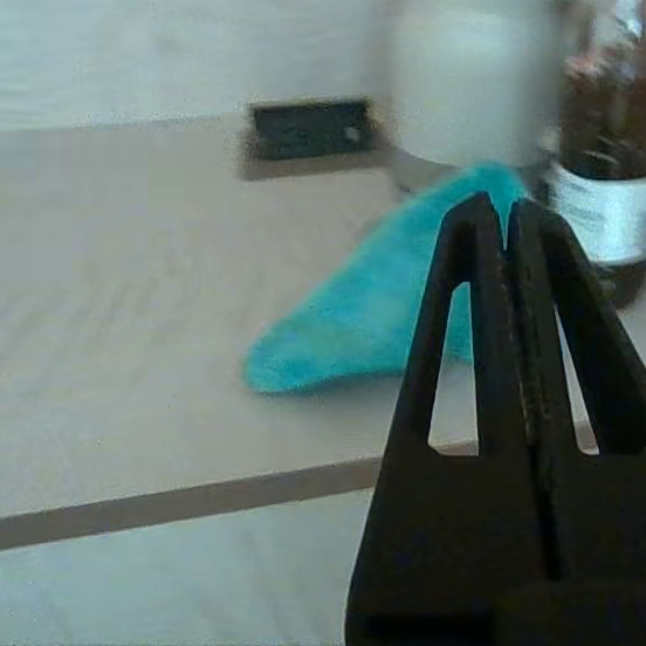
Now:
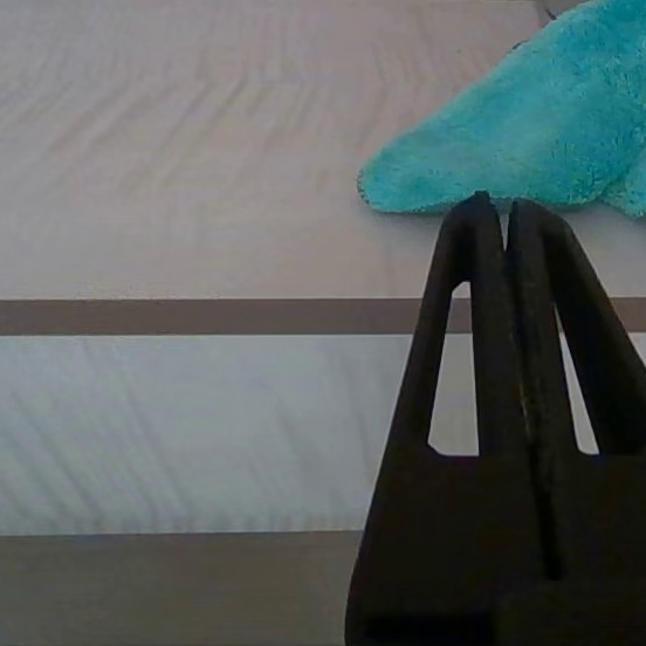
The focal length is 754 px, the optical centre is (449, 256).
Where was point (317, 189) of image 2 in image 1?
[207, 378]
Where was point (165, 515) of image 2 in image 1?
out of view
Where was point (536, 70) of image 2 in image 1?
[385, 255]
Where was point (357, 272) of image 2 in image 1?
[249, 453]
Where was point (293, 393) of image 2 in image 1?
[202, 572]
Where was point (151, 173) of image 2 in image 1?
[50, 384]
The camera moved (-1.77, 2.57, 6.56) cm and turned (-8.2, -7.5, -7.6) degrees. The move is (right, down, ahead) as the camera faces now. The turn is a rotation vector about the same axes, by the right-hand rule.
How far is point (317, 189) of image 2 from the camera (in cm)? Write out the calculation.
Same point in image 1: (207, 378)
Lens distortion: small
Without the rotation = (207, 378) rotated by (8.2, 7.5, 7.6) degrees = (307, 242)
Parallax in y = 242 - 189 = 53 px
Pixels from centre = 242 - 256 = -14 px
Depth = (focal length * move down - pixels from centre * move ahead) / parallax = (754 * 2.57 - (-14) * 6.56) / 53 = (1937.78 - (-91.84)) / 53 = 2029.62 / 53 = 38.3 cm
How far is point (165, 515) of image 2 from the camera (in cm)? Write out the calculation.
Same point in image 1: out of view, so can't triangulate
Estimated depth ~ 39.9 cm
